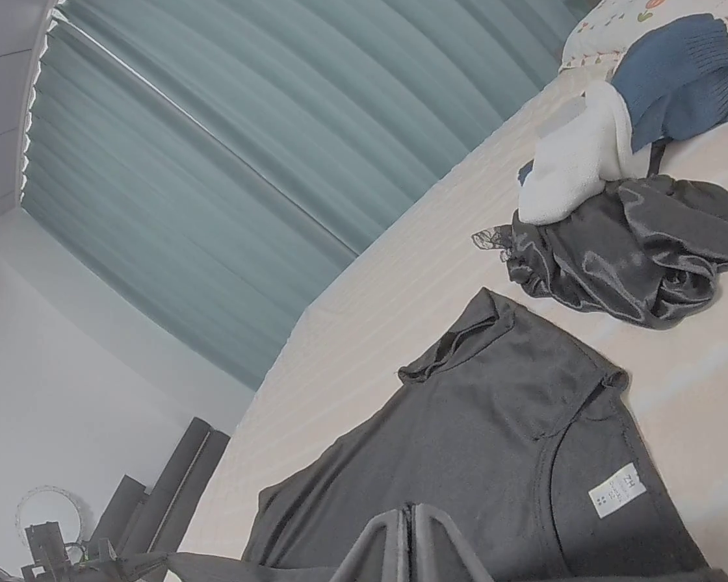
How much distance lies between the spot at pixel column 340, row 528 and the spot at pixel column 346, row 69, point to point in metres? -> 1.68 m
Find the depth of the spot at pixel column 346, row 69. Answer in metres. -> 1.41 m
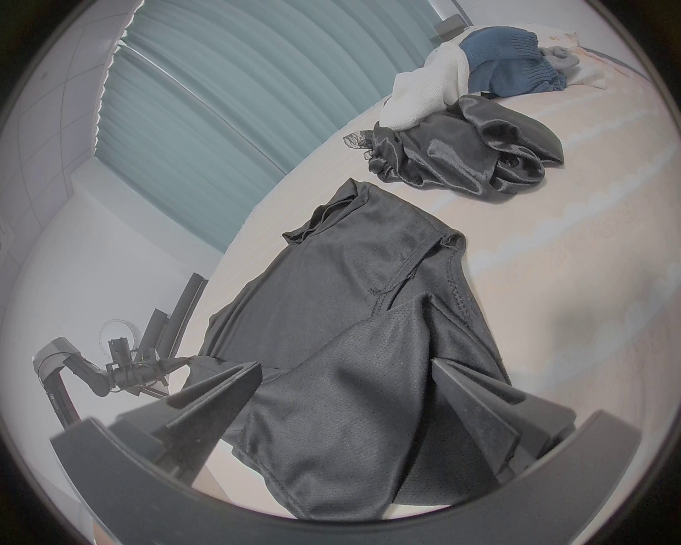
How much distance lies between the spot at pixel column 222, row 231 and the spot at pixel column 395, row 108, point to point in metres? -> 2.44 m
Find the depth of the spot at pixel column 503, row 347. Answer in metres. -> 0.07 m
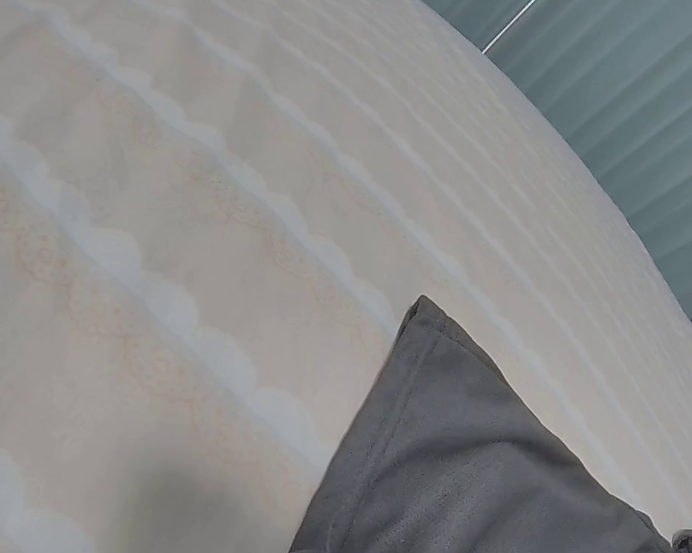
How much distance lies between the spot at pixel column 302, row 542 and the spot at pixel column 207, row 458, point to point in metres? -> 0.04 m
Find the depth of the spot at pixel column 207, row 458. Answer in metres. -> 0.10 m
